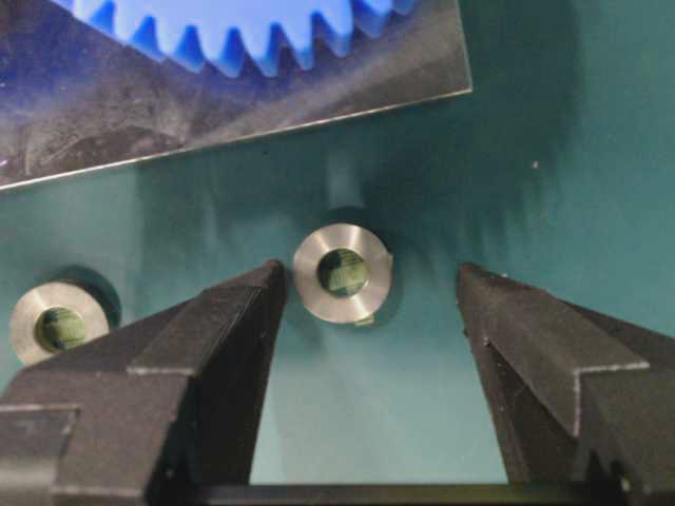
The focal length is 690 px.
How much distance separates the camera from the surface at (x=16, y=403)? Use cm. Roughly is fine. 8 centimeters
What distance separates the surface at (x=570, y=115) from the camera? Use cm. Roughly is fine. 16 centimeters
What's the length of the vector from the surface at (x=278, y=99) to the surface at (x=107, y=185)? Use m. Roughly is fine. 0.05 meters
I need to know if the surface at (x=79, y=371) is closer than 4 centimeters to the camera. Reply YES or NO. NO
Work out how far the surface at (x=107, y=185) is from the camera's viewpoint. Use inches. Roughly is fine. 6 inches
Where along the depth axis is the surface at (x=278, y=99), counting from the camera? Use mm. 144 millimeters
